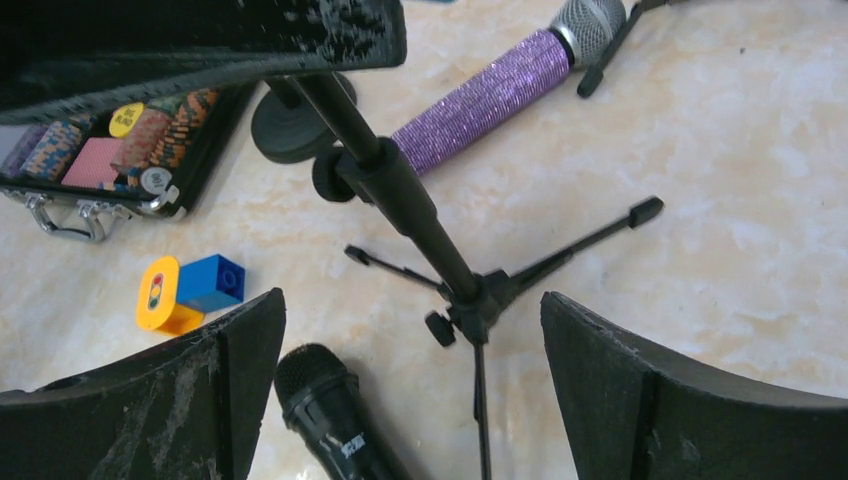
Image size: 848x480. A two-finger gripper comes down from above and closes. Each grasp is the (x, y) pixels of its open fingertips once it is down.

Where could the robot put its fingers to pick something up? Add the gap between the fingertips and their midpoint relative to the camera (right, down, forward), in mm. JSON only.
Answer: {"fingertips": [[158, 334], [240, 259]], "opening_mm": 90, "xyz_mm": [-186, 45, 356]}

